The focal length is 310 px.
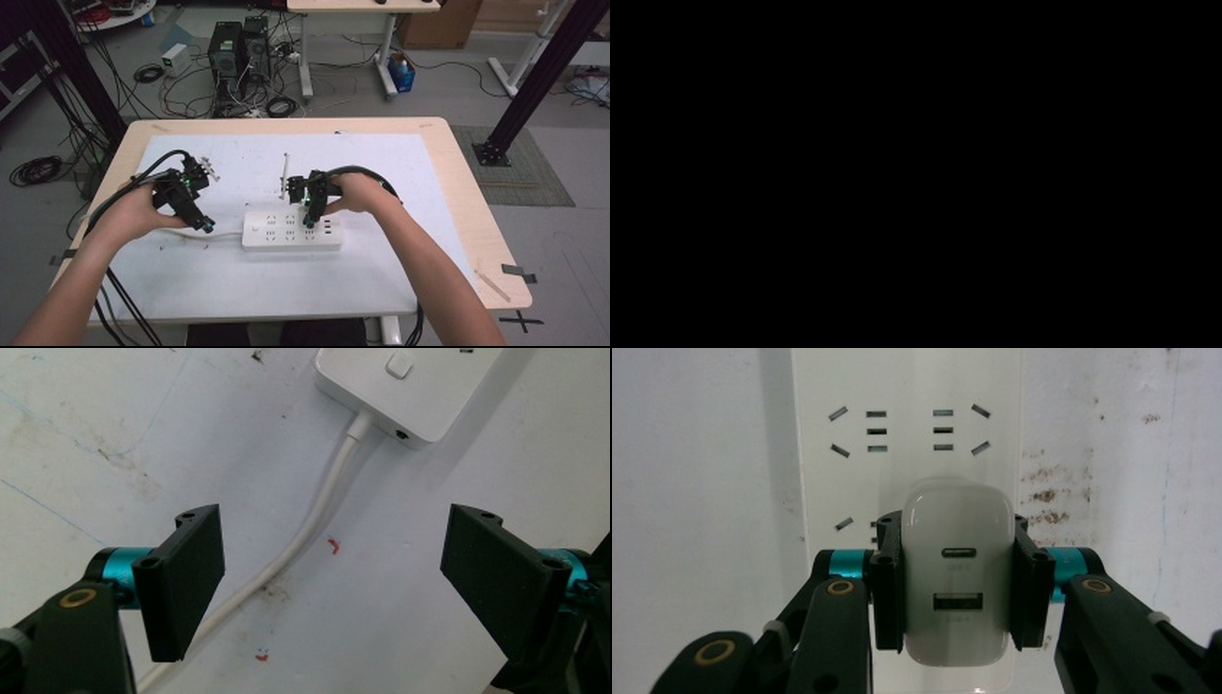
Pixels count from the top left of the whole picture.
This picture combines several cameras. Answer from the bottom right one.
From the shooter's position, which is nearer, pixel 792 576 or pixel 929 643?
pixel 929 643

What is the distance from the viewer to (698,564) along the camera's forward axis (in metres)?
0.156

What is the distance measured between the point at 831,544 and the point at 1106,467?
0.132 metres

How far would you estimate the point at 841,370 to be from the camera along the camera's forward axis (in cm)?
11.4

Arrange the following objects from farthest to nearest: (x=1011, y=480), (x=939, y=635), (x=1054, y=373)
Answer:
(x=1054, y=373) > (x=1011, y=480) > (x=939, y=635)

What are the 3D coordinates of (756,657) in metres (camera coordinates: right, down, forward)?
(-0.029, 0.025, 0.057)

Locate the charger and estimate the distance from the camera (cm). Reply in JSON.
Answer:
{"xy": [957, 589], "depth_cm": 8.6}

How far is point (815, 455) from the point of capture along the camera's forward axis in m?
0.120

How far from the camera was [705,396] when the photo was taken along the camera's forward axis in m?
0.143

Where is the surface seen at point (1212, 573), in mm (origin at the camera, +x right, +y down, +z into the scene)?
(151, 27, 158)

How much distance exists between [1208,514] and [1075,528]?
2.58 inches

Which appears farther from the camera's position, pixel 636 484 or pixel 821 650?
pixel 636 484

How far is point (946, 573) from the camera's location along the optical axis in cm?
8.6

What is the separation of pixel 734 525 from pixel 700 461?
3.4cm

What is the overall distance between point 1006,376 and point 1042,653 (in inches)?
5.39

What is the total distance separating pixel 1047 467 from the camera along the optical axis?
149mm

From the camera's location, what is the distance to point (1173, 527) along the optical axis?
15.4 cm

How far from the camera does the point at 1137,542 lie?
0.155 meters
